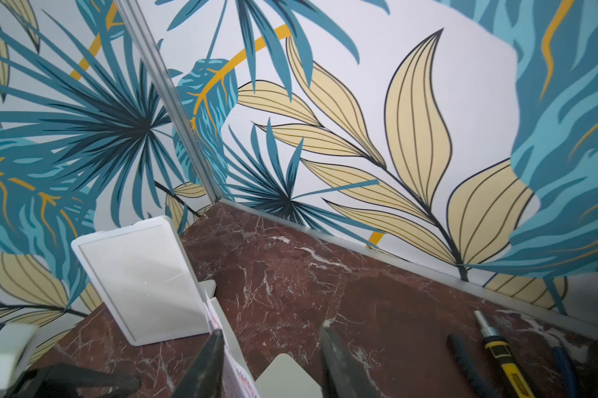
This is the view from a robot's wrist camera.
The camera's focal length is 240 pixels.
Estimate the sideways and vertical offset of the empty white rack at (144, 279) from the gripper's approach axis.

Left 0.215 metres / down 0.192 metres.

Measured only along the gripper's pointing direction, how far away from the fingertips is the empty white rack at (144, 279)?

0.239 metres.

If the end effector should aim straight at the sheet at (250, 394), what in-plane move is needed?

Left 0.015 metres / down 0.086 metres.

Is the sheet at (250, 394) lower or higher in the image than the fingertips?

Lower.

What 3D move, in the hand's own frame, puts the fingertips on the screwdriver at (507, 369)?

Right 0.278 metres / down 0.199 metres / forward 0.108 metres.

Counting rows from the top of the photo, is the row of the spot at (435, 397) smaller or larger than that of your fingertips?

Larger.

